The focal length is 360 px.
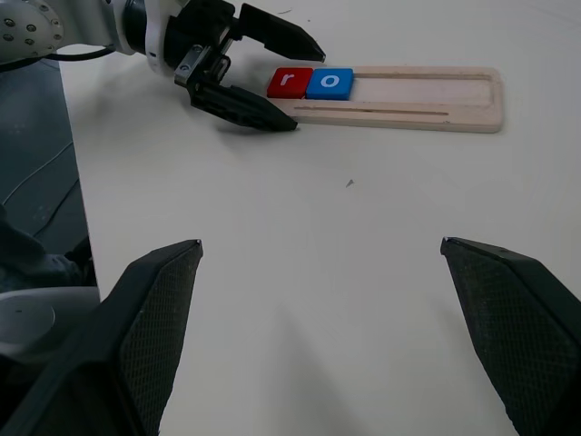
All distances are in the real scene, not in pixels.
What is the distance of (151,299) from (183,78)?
0.208m

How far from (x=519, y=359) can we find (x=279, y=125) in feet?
0.703

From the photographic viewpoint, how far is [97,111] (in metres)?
0.314

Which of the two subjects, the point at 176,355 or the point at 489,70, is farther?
the point at 489,70

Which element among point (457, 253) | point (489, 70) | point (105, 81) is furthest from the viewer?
point (105, 81)

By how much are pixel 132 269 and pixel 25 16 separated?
0.283 meters

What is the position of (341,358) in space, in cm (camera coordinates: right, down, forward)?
(2.5, 6.4, 16.1)

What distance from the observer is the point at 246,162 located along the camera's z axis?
24.7 centimetres

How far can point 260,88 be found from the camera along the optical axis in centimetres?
29.4

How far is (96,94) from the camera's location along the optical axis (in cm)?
33.2

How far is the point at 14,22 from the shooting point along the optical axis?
0.254 metres

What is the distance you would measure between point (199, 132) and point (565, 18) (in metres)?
0.289

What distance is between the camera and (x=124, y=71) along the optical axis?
344mm

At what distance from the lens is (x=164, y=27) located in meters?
0.251

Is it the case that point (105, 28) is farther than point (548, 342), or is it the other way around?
point (105, 28)

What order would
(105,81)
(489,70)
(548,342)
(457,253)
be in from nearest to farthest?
(548,342)
(457,253)
(489,70)
(105,81)

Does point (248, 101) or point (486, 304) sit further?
point (248, 101)

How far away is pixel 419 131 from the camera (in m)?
0.233

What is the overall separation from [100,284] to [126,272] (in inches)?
6.61

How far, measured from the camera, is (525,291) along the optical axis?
0.068 m

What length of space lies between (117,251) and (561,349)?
226 millimetres

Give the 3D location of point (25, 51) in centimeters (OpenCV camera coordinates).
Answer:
(-20.0, -12.8, 27.3)

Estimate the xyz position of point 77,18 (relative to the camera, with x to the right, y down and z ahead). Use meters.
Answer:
(-0.157, -0.151, 0.267)
